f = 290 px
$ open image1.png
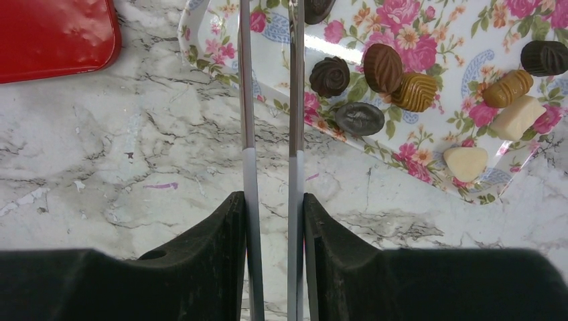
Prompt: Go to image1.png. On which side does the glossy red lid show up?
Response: left

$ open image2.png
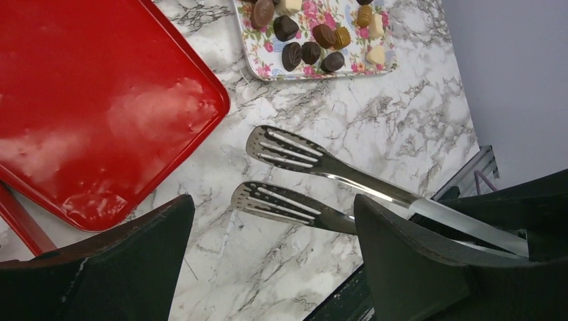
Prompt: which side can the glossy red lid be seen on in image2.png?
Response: left

